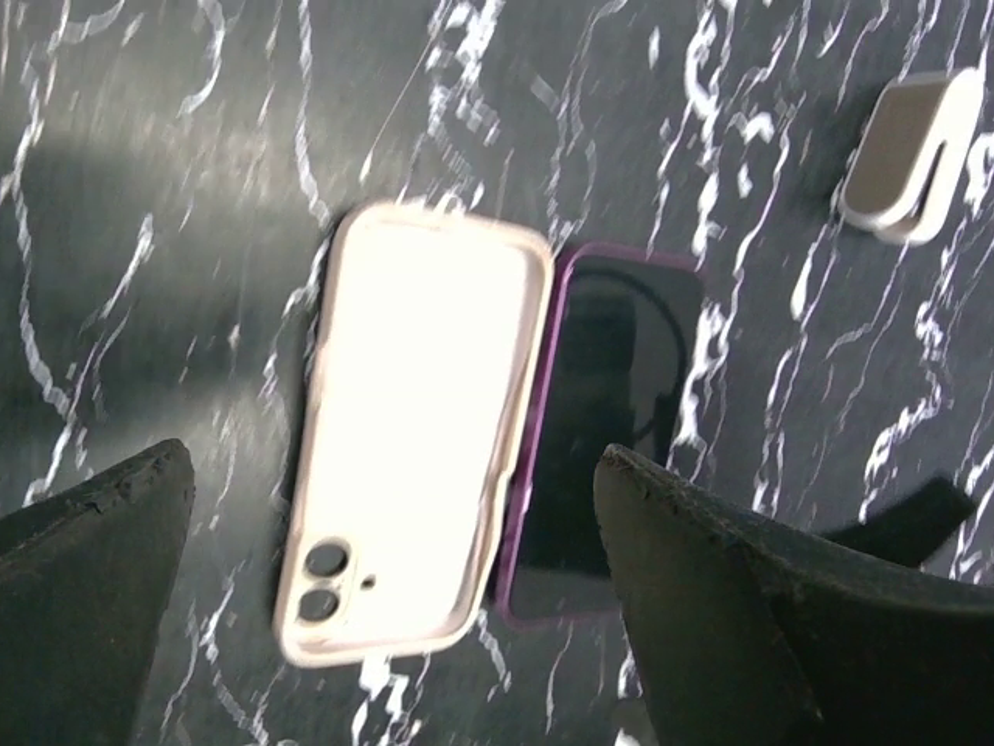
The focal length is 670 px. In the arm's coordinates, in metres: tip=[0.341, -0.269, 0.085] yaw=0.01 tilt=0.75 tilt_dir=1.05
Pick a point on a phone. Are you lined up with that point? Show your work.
Phone: pixel (603, 412)
Spot straight below the gripper: (303, 389)
Offset right in the picture ~ 0.117 m
Offset up in the picture ~ -0.021 m
Picture right, in the arm's axes = (cos(yaw), sin(yaw)) = (cos(0.01), sin(0.01)) = (1.000, 0.010)
Picture up, in the arm's axes = (-sin(yaw), cos(yaw)) = (-0.010, 1.000)
Move = offset right * picture right + offset up * picture up = 0.117 * (1.000, 0.010) + (-0.021) * (-0.010, 1.000) = (0.117, -0.020) m
Goal = tip + move = (0.341, -0.269) + (0.117, -0.020) = (0.458, -0.289) m
Distance to move = sqrt(0.117**2 + (-0.020)**2) = 0.119 m
Lined up (within 0.02 m)? 0.119 >= 0.02, so no
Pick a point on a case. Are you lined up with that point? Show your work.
Case: pixel (417, 451)
Spot straight below the gripper: (303, 389)
Offset right in the picture ~ 0.038 m
Offset up in the picture ~ -0.024 m
Picture right, in the arm's axes = (cos(yaw), sin(yaw)) = (cos(0.01), sin(0.01)) = (1.000, 0.010)
Picture up, in the arm's axes = (-sin(yaw), cos(yaw)) = (-0.010, 1.000)
Move = offset right * picture right + offset up * picture up = 0.038 * (1.000, 0.010) + (-0.024) * (-0.010, 1.000) = (0.038, -0.024) m
Goal = tip + move = (0.341, -0.269) + (0.038, -0.024) = (0.379, -0.293) m
Distance to move = sqrt(0.038**2 + (-0.024)**2) = 0.045 m
Lined up (within 0.02 m)? 0.045 >= 0.02, so no
